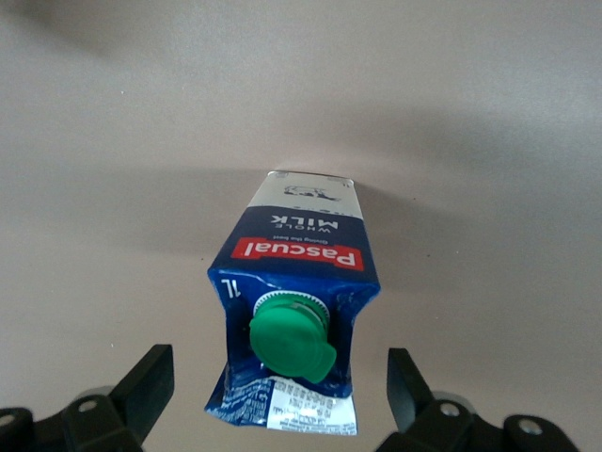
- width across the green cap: 32 mm
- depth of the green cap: 137 mm
